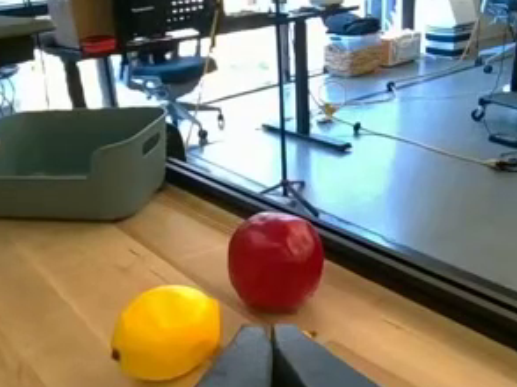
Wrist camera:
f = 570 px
Q: would the lemon at [167, 331] be more than 2 inches across
True or false?
A: True.
Q: I'm wondering whether the red fruit at [278, 261] is less wide than 6 inches. True or false?
A: True.
Q: Need the farther of the red fruit at [278, 261] and the lemon at [167, 331] from the camera.
A: That would be the red fruit.
